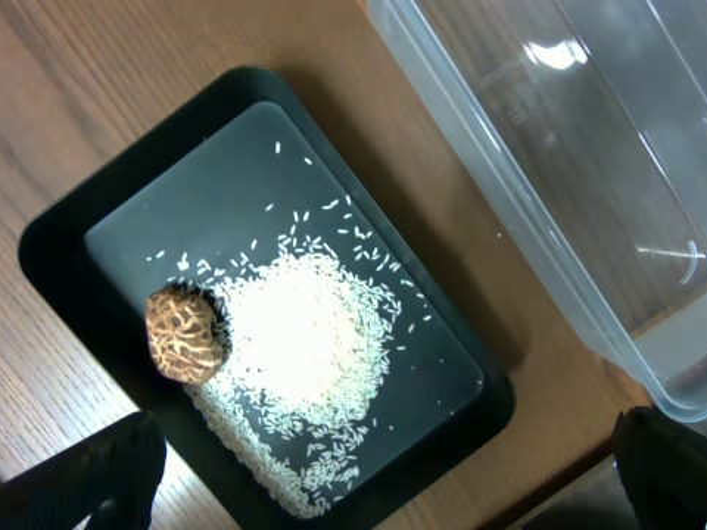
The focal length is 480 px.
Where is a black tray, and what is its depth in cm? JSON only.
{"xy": [124, 218], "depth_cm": 31.2}
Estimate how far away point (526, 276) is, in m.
0.34
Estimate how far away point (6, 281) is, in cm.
31.1
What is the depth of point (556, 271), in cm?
28.5
